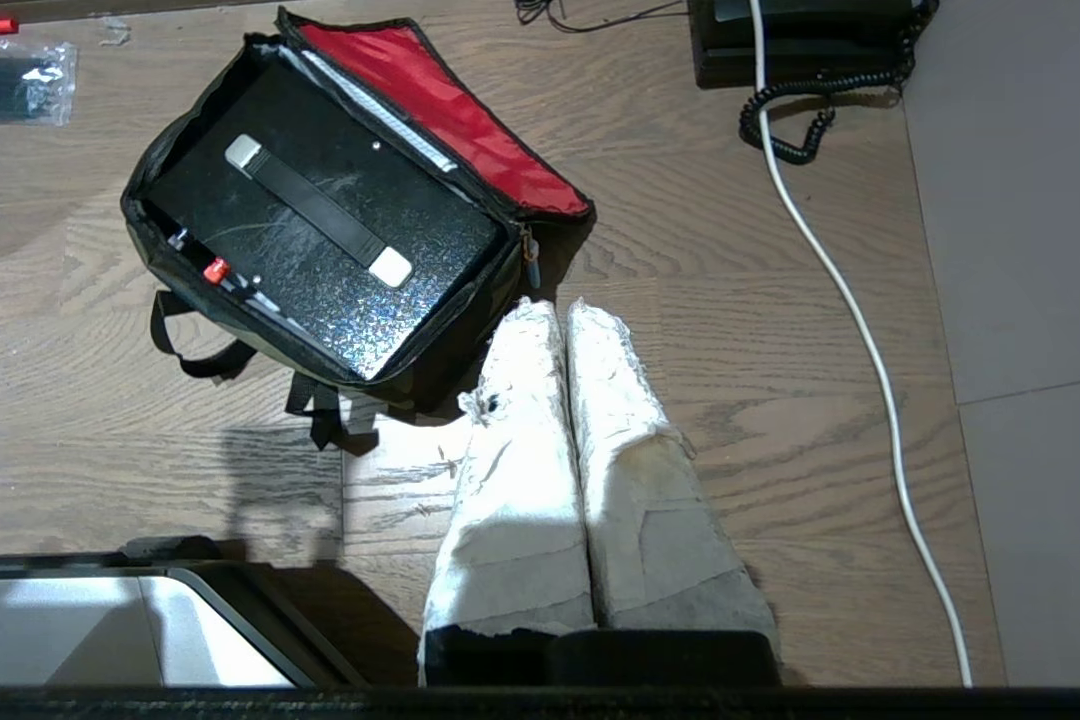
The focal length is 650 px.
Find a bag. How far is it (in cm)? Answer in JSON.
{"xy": [424, 376], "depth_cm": 54.7}
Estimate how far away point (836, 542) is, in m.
0.616
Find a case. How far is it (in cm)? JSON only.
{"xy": [424, 230], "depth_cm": 53.4}
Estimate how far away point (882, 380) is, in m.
0.638
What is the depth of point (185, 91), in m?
0.741
